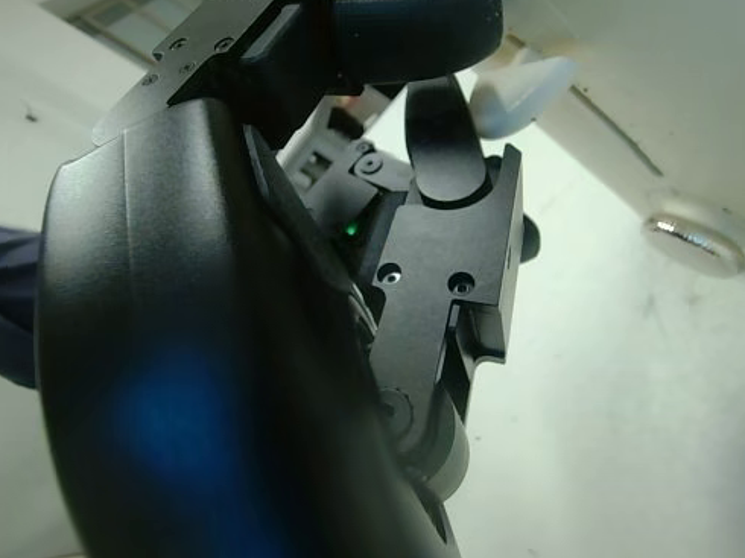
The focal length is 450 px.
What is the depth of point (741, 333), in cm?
15.9
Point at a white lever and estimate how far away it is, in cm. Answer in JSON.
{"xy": [525, 90], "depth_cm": 10.0}
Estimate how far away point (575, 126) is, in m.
0.14
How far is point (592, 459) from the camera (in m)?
0.18
